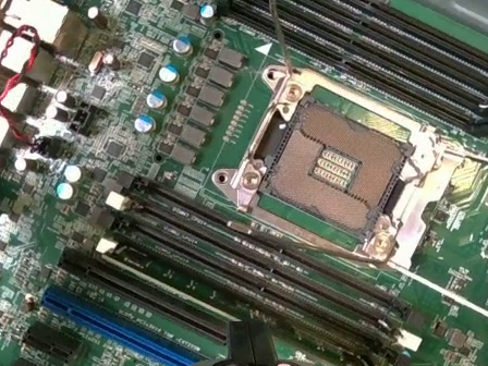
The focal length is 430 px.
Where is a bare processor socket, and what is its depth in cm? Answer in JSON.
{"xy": [338, 166], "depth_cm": 20.9}
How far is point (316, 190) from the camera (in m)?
0.208
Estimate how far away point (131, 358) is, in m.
0.212
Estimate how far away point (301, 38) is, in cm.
20.4
